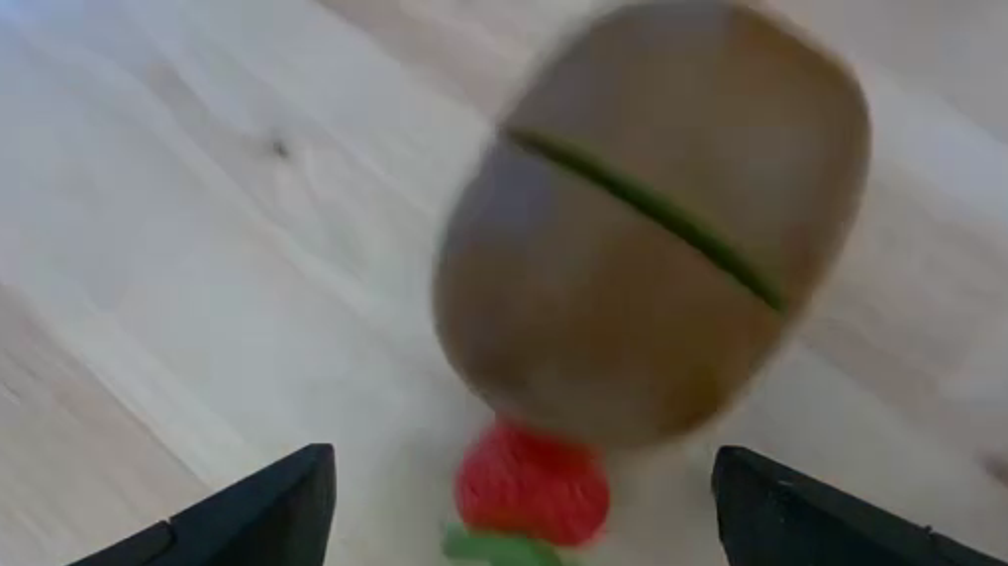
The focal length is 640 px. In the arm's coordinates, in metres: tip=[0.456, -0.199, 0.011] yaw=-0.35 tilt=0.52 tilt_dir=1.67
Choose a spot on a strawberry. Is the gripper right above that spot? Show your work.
Strawberry: at (531, 487)
Spot straight below the gripper: (528, 473)
Error right in the image ≈ 0.001 m
Error up in the image ≈ -0.002 m
Image right, in the arm's axes = (cos(yaw), sin(yaw)) = (cos(-0.35), sin(-0.35)) = (0.939, -0.343)
Image up, in the arm's axes = (-sin(yaw), cos(yaw)) = (0.343, 0.939)
Move = error right * image right + error up * image up = 0.001 * (0.939, -0.343) + (-0.002) * (0.343, 0.939) = (0.000, -0.002) m
Target = tip + move = (0.456, -0.199) + (0.000, -0.002) = (0.456, -0.201) m
Distance to move = sqrt(0.000^2 + (-0.002)^2) = 0.002 m
Lined up (within 0.02 m)? 0.002 < 0.02, so yes
